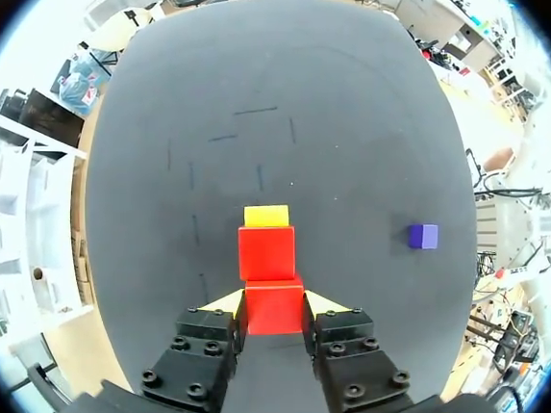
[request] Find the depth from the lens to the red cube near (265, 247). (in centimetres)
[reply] 10.4 cm
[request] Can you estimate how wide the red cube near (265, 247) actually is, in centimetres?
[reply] 2.9 cm
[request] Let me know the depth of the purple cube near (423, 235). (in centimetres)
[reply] 19.7 cm
